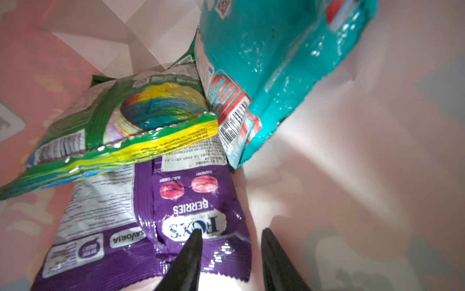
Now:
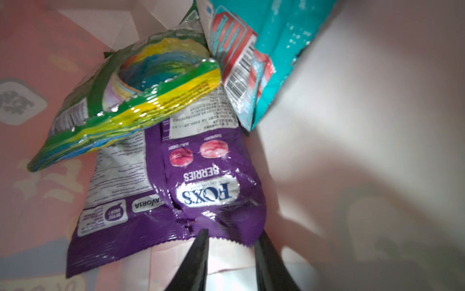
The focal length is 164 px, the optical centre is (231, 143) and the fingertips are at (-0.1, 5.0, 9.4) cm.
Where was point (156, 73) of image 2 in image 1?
[160, 116]
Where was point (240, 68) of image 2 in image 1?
[233, 119]
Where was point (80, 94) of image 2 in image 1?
[77, 124]
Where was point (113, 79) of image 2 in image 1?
[116, 115]
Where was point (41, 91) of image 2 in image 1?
[20, 111]
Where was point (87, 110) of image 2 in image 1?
[84, 142]
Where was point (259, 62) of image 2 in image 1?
[251, 120]
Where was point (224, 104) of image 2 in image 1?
[214, 143]
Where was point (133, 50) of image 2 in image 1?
[134, 87]
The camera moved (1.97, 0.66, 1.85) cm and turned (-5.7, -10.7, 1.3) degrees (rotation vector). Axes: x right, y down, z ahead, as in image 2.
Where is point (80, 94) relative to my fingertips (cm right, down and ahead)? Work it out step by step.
Match in image 1: (77, 124)
Lens distortion: small
Corrected for the turn = (77, 124) rotated by (5.7, 10.7, -1.3) degrees = (124, 114)
Shift in x = 124 - 80 = 44 px
Pixels from centre = 124 - 231 = -107 px
Depth = (focal length × move right - pixels from centre × move ahead) / shift = (164 × 1.97 - (-107) × 1.85) / 44 = (323.08 - (-197.95)) / 44 = 521.03 / 44 = 11.8 cm
Right of the camera ≈ -10.9 cm
Down from the camera ≈ -3.3 cm
From the fingertips = (right, down, depth) - fingertips = (-10.9, -3.3, 11.8) - (-0.1, 5.0, 9.4) = (-10.8, -8.3, 2.4) cm
Between the fingers? no
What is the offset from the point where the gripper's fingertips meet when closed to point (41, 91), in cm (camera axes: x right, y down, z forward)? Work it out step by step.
Match in image 1: (20, 111)
Lens distortion: small
Corrected for the turn = (20, 111) rotated by (5.7, 10.7, -1.3) degrees = (82, 105)
Shift in x = 82 - 41 = 41 px
Pixels from centre = 82 - 231 = -149 px
Depth = (focal length × move right - pixels from centre × move ahead) / shift = (164 × 1.97 - (-149) × 1.85) / 41 = (323.08 - (-275.65)) / 41 = 598.73 / 41 = 14.6 cm
Right of the camera ≈ -17.1 cm
Down from the camera ≈ -4.3 cm
From the fingertips = (right, down, depth) - fingertips = (-17.1, -4.3, 14.6) - (-0.1, 5.0, 9.4) = (-17.0, -9.3, 5.2) cm
Between the fingers? no
